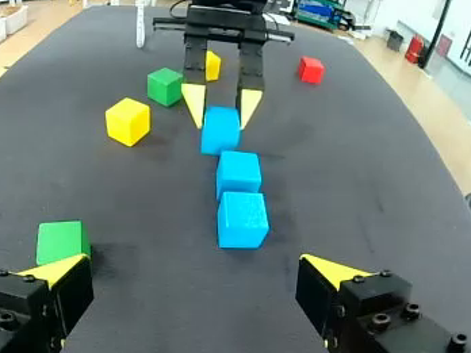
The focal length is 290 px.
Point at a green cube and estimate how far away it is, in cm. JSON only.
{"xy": [164, 81], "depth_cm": 30.2}
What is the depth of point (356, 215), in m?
0.23
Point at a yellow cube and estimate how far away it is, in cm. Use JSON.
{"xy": [129, 118], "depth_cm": 24.8}
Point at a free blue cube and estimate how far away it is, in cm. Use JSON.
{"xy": [221, 127], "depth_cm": 23.8}
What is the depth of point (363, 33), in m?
3.55
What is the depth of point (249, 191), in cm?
21.9
